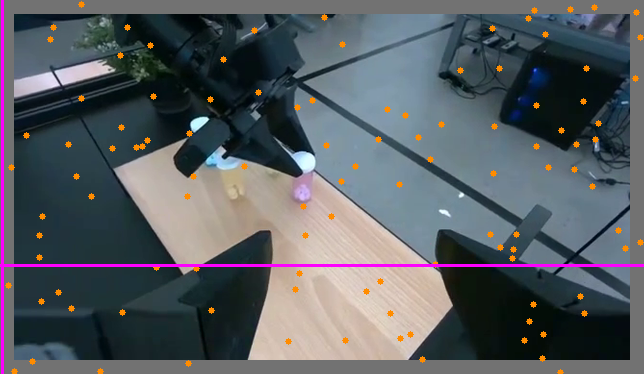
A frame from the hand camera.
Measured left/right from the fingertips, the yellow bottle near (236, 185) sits 11.3 centimeters left.
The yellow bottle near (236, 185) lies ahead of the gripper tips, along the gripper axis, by 24.7 centimeters.
